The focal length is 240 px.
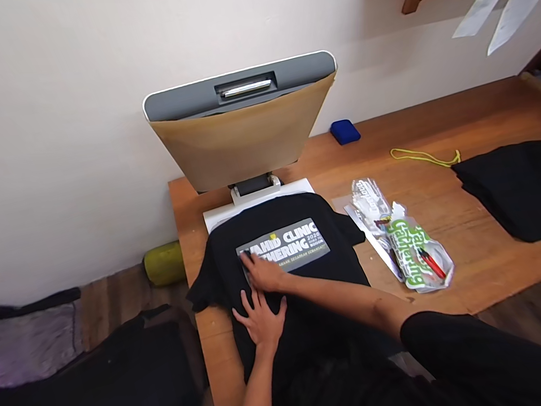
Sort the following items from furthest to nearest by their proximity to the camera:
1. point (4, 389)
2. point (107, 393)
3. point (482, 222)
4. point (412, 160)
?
point (4, 389) > point (412, 160) > point (482, 222) > point (107, 393)

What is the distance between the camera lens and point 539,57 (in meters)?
1.248

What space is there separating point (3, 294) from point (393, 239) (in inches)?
80.49

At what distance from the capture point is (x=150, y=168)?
162.8 centimetres

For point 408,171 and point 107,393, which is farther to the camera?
point 408,171

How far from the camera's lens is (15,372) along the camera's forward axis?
1256 mm

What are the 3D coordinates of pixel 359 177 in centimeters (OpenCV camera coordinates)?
(39.2, -11.0, 105.5)

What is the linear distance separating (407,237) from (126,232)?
5.676 feet

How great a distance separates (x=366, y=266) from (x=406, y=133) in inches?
34.28

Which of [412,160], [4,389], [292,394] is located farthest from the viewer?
[4,389]

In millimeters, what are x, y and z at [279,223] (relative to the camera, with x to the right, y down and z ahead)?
(30, 69, 826)

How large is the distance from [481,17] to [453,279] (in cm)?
75.8

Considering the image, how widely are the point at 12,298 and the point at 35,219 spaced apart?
463 millimetres

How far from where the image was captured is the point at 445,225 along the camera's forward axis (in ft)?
3.044

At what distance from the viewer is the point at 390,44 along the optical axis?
1.118 meters

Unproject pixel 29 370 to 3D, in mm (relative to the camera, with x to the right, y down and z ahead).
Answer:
(-1287, 892, 1282)

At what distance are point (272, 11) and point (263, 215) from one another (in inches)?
26.04

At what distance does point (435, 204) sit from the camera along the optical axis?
38.29 inches

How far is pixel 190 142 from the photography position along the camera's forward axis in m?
0.541

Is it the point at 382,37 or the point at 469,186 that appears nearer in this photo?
the point at 469,186

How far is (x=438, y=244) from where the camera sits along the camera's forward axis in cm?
84.9

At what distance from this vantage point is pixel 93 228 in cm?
160.2

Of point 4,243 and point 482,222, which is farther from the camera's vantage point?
point 4,243
